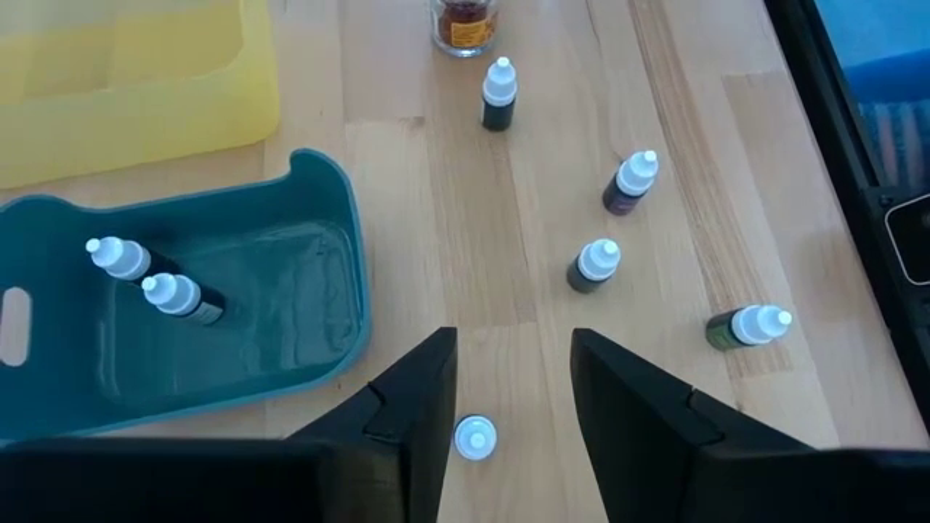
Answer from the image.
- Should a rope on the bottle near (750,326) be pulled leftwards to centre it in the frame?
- Yes.
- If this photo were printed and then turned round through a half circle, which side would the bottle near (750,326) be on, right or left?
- Left.
